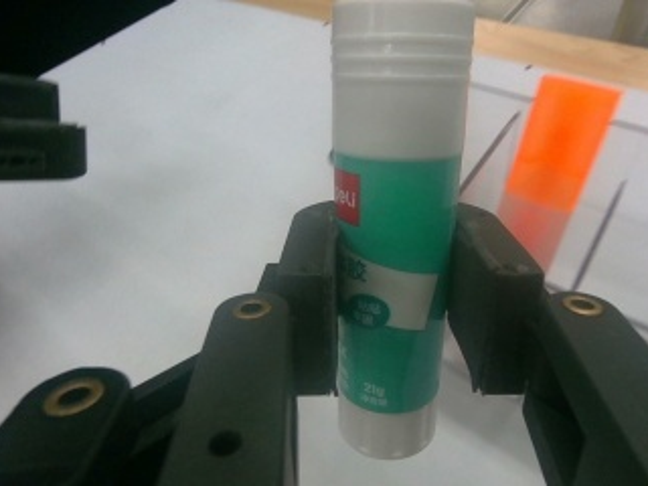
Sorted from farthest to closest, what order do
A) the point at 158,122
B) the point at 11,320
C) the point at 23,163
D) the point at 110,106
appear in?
the point at 110,106, the point at 158,122, the point at 11,320, the point at 23,163

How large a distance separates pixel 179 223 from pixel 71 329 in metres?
0.083

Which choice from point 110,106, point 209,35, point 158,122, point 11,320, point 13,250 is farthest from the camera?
point 209,35

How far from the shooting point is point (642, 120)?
0.278 metres

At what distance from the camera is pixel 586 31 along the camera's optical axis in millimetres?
1642

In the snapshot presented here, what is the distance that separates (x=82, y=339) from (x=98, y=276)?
4.1 cm

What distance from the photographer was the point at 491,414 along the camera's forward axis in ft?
0.595

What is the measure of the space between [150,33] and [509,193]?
453 mm

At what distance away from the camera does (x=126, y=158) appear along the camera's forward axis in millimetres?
338

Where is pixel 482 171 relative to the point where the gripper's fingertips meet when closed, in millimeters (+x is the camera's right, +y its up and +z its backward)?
(83, 52, -161)

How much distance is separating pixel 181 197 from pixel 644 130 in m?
0.310

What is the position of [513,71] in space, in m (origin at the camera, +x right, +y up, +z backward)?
(0.149, 0.135, -0.334)

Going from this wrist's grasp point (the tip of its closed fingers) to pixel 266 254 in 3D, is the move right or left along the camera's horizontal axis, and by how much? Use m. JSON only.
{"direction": "left", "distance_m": 0.051}

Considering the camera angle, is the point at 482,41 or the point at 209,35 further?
the point at 209,35

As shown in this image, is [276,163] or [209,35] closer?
[276,163]

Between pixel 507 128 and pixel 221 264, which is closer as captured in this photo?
pixel 221 264

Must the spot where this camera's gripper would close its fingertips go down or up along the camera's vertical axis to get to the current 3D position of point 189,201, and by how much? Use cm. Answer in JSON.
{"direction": "up", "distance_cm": 3.4}

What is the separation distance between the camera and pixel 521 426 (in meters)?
0.176

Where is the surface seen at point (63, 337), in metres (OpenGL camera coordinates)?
(-0.137, -0.050, -0.244)

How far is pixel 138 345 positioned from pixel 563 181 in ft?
0.690

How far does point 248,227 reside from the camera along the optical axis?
273mm

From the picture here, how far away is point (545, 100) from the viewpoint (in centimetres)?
13.3

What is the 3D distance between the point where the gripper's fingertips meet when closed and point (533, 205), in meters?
0.067

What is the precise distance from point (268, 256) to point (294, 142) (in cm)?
10.2

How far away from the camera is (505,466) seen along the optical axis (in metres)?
0.168

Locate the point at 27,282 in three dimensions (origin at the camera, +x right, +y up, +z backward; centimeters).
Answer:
(-17.4, -2.3, -27.3)

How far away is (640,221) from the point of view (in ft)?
0.753
